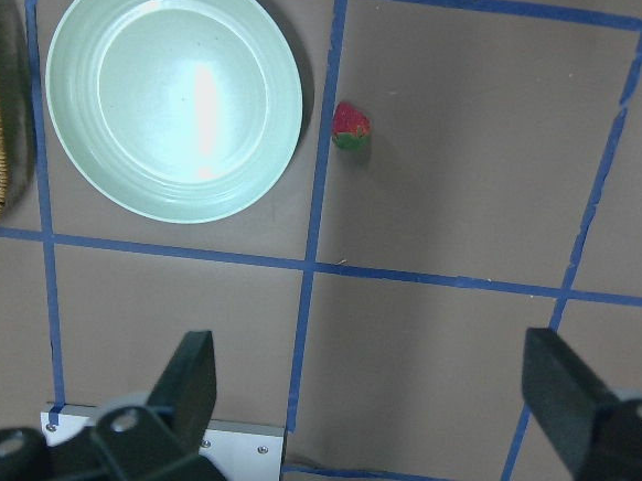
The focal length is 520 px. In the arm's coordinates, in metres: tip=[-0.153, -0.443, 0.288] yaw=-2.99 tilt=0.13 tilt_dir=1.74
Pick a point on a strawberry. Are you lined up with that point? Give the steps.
Strawberry: pixel (350, 123)
Going straight down, the gripper lands at: (351, 152)
Offset right in the image ≈ -0.001 m
Offset up in the image ≈ 0.024 m
Image right, in the arm's axes = (cos(yaw), sin(yaw)) = (cos(-2.99), sin(-2.99)) = (-0.989, -0.151)
Image up, in the arm's axes = (-sin(yaw), cos(yaw)) = (0.151, -0.989)
Move = offset right * image right + offset up * image up = -0.001 * (-0.989, -0.151) + 0.024 * (0.151, -0.989) = (0.005, -0.024) m
Goal = tip + move = (-0.153, -0.443) + (0.005, -0.024) = (-0.148, -0.467) m
Distance to move = sqrt(0.005^2 + (-0.024)^2) = 0.025 m
Lined up (within 0.02 m)? 0.025 >= 0.02, so no
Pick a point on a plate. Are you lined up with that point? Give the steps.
Plate: pixel (173, 94)
Going straight down, the gripper lands at: (351, 152)
Offset right in the image ≈ -0.142 m
Offset up in the image ≈ 0.047 m
Image right, in the arm's axes = (cos(yaw), sin(yaw)) = (cos(-2.99), sin(-2.99)) = (-0.989, -0.151)
Image up, in the arm's axes = (-sin(yaw), cos(yaw)) = (0.151, -0.989)
Move = offset right * image right + offset up * image up = -0.142 * (-0.989, -0.151) + 0.047 * (0.151, -0.989) = (0.148, -0.025) m
Goal = tip + move = (-0.153, -0.443) + (0.148, -0.025) = (-0.005, -0.468) m
Distance to move = sqrt(0.148^2 + (-0.025)^2) = 0.150 m
Lined up (within 0.02 m)? 0.150 >= 0.02, so no
